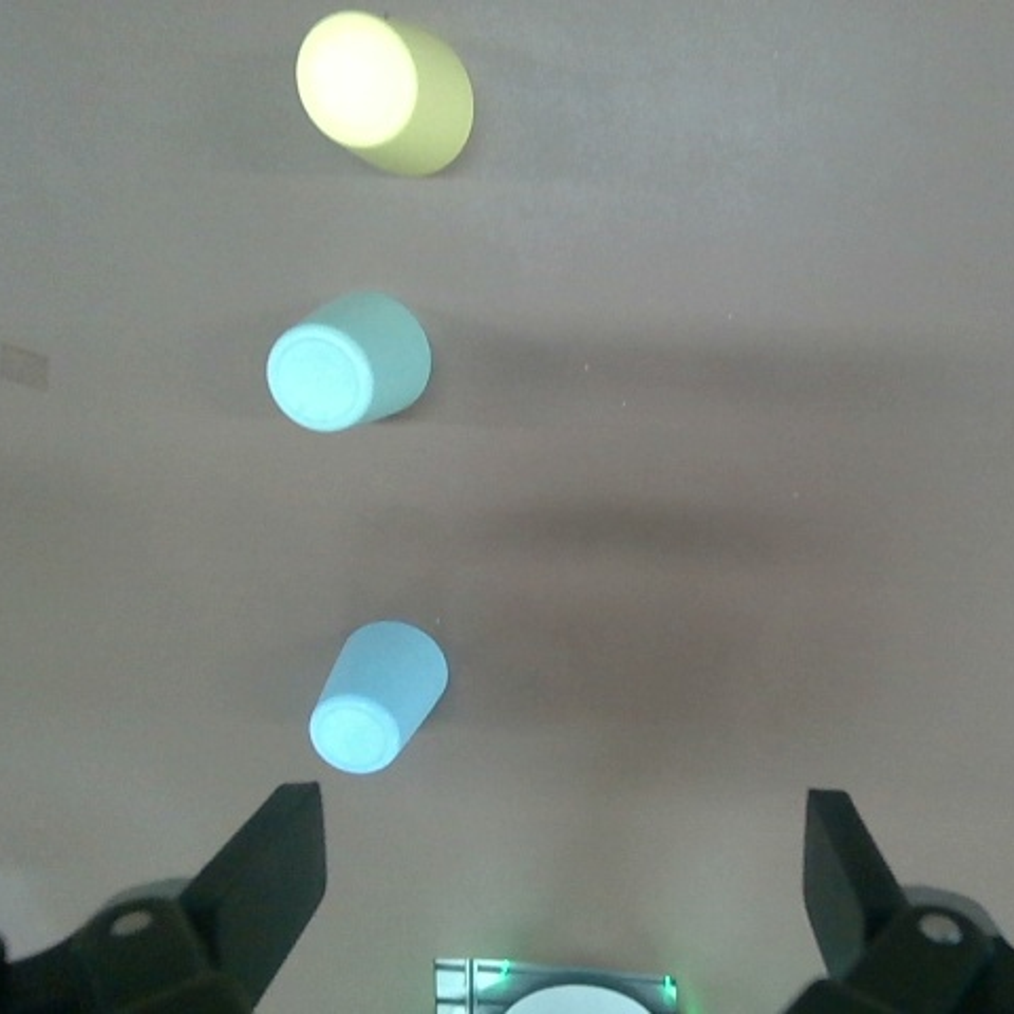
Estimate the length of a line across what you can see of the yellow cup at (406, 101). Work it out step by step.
Real size ≈ 9.6 cm
Edges: (300, 48), (468, 132)
Apparent size = √((468 − 300)² + (132 − 48)²) = 188 px
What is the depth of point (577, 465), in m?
0.518
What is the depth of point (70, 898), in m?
0.656
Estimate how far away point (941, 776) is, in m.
0.591
